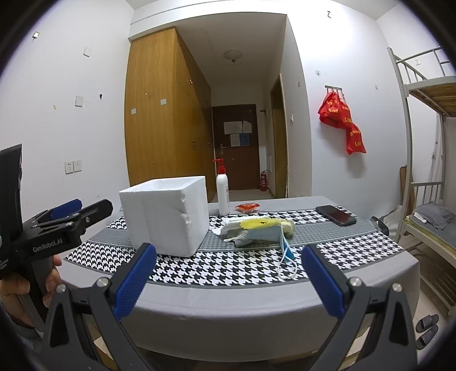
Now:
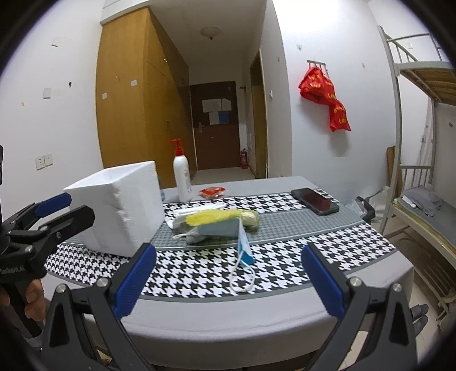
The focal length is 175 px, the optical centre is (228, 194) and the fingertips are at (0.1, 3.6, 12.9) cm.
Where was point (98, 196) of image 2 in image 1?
[163, 199]
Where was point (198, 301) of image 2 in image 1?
[253, 287]
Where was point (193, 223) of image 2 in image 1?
[247, 227]
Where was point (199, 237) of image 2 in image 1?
[247, 240]
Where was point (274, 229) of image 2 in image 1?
[305, 236]
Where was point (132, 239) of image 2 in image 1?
[190, 240]
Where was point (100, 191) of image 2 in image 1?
[167, 195]
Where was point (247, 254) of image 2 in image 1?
[291, 252]
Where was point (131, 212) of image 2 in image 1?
[191, 216]
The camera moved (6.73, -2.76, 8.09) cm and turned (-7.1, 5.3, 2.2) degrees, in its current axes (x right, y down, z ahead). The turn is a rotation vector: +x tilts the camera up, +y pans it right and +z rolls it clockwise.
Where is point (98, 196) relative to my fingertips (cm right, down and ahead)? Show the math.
Same point in image 1: (163, 199)
Lens distortion: too large to triangulate
Depth ~ 25.3 cm
Right of the camera ~ -23.6 cm
Down from the camera ~ 0.3 cm
Offset = (right, down, depth) - fingertips = (-23.6, 0.3, 25.3) - (0.1, 3.6, 12.9) = (-23.7, -3.3, 12.4) cm
Between the fingers? no
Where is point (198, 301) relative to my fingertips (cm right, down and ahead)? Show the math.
Same point in image 1: (253, 287)
Lens distortion: too large to triangulate
Depth ~ 21.5 cm
Right of the camera ~ -4.2 cm
Down from the camera ~ 15.4 cm
Offset = (right, down, depth) - fingertips = (-4.2, 15.4, 21.5) - (0.1, 3.6, 12.9) = (-4.3, 11.8, 8.6) cm
Between the fingers? no
